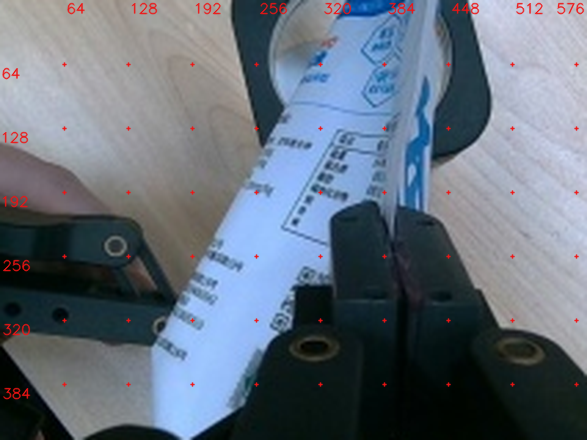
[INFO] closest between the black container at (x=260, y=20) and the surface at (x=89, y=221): surface at (x=89, y=221)
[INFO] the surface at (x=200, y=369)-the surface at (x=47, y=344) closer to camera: surface at (x=200, y=369)
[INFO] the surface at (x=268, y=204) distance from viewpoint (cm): 14
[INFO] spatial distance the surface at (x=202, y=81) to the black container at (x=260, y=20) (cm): 9
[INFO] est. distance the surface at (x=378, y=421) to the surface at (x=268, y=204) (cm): 7
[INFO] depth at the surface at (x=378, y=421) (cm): 8
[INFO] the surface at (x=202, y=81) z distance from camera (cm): 27
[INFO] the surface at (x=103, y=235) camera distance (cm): 14
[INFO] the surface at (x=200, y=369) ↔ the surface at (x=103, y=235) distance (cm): 4
